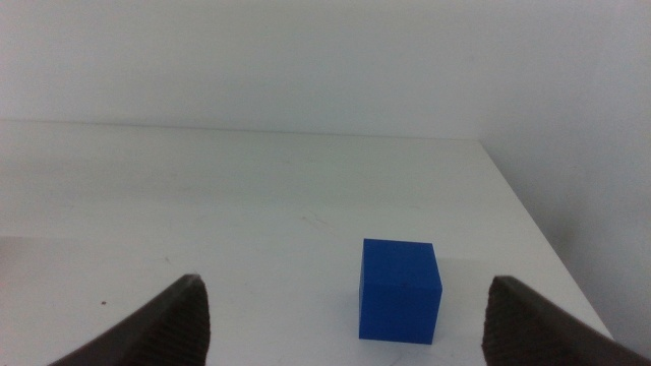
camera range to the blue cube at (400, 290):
28.6 cm
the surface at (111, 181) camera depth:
50.3 cm
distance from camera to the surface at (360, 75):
61.3 cm
